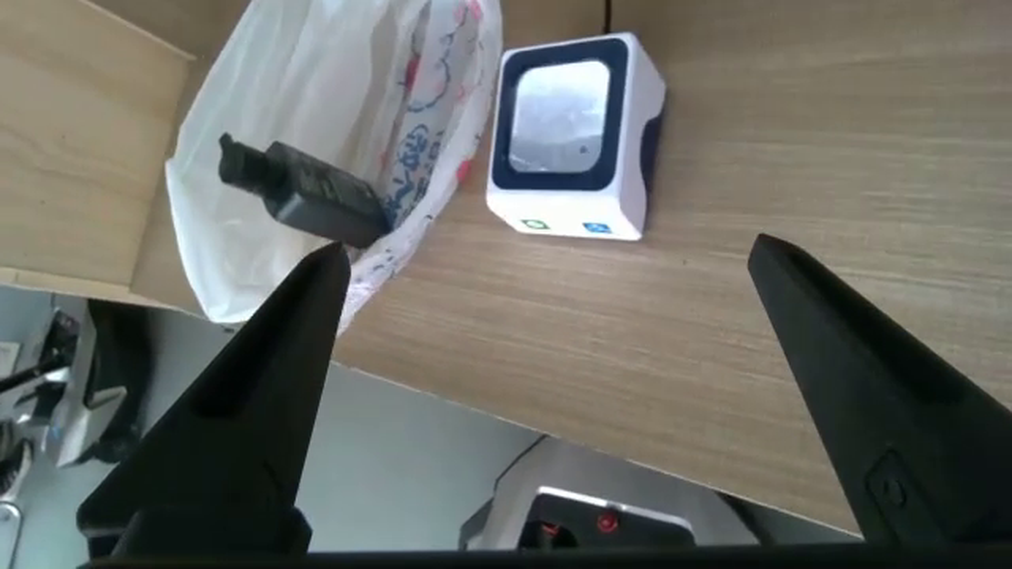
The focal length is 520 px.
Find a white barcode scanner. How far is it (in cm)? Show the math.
Pixel: (581, 87)
Endpoints: (565, 234), (587, 39)
Size in the image = √((587 − 565)² + (234 − 39)²) = 196 px
Physical size ≈ 12.1 cm
Depth = focal length × physical size ÷ size in the image = 520 × 12.1 ÷ 196 = 32.1 cm
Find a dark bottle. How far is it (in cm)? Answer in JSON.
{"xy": [318, 198], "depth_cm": 39.3}
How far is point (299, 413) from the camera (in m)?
0.092
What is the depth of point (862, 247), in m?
0.280
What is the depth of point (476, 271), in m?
0.406
